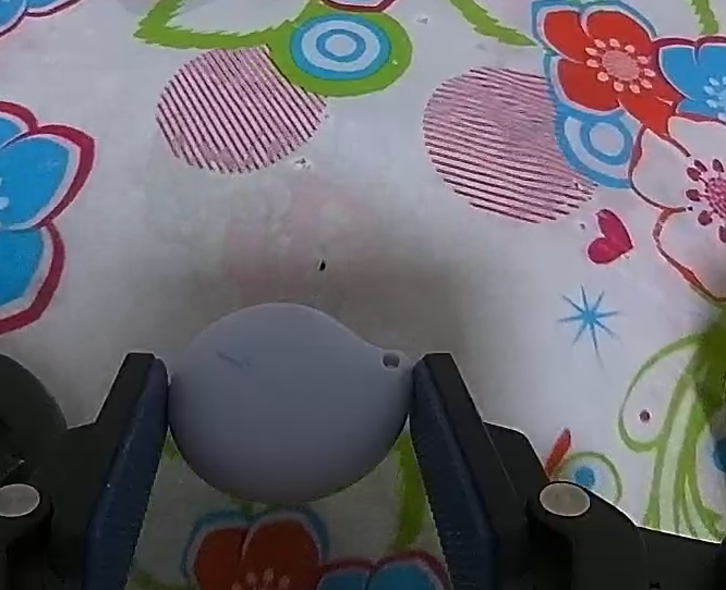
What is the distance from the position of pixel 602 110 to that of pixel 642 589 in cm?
17.8

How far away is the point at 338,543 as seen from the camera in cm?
14.2

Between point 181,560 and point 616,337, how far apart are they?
121 mm

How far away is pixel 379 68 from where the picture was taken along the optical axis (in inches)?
8.45

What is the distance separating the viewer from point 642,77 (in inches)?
8.73

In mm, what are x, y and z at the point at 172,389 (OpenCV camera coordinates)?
(-34, 18, 119)

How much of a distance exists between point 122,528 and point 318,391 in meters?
0.043

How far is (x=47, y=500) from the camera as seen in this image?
0.248 ft

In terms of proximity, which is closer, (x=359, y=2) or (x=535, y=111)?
(x=535, y=111)

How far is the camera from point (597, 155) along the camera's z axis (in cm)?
20.2

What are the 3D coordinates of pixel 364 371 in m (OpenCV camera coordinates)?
(0.000, 0.014, 0.118)

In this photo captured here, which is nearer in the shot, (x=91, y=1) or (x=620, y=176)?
(x=620, y=176)

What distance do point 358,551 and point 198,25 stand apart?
183 millimetres

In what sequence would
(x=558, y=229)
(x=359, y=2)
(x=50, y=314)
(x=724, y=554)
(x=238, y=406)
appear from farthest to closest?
(x=359, y=2) > (x=558, y=229) > (x=50, y=314) > (x=238, y=406) > (x=724, y=554)

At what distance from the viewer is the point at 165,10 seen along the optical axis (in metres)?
0.226

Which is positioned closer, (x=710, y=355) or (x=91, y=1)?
(x=710, y=355)

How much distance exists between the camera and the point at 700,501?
0.491 feet

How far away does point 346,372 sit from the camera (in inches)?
4.66

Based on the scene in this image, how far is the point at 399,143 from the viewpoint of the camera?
0.652 ft

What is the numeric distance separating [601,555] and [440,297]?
10.7cm

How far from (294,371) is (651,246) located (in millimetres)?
121

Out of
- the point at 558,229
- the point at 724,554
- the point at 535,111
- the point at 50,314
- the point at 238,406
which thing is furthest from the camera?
the point at 535,111

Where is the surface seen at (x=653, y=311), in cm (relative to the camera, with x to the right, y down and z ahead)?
(8.1, 0.7, 17.5)
